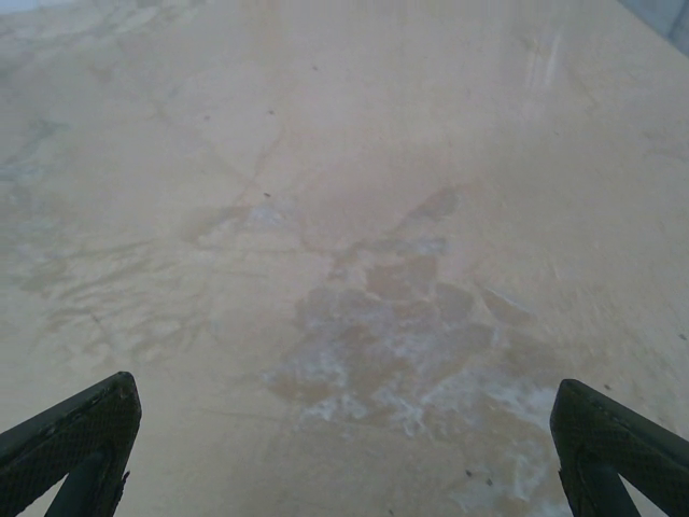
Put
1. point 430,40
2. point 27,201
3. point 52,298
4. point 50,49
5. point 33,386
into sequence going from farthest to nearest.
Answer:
point 50,49
point 430,40
point 27,201
point 52,298
point 33,386

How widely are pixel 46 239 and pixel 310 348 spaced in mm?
147

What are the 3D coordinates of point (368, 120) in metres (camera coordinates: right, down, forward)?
(0.014, -0.074, 0.230)

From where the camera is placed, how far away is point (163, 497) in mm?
132

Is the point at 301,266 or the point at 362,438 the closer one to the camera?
the point at 362,438

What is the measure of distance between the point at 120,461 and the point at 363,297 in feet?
0.32

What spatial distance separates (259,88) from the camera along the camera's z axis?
0.26 metres

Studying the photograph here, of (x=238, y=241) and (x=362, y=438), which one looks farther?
(x=238, y=241)

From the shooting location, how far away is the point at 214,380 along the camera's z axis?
15.2 cm

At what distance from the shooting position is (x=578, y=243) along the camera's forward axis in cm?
16.9

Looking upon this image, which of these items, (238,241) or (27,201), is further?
(27,201)

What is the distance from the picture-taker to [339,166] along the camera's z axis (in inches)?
8.31

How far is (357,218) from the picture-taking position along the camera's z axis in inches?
7.48

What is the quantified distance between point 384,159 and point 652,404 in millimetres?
144

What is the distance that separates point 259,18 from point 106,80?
11.9cm

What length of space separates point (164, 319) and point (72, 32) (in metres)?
0.30

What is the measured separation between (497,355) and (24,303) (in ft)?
0.64

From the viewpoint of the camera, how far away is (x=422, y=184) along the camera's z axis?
0.647 ft

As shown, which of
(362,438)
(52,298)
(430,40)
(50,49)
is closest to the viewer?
(362,438)

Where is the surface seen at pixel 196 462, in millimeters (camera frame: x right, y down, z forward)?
(-47, 67, 137)

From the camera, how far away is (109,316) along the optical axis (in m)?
0.17

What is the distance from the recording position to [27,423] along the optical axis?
69 mm

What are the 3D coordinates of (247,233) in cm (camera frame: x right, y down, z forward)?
(-4.3, -1.0, 19.2)
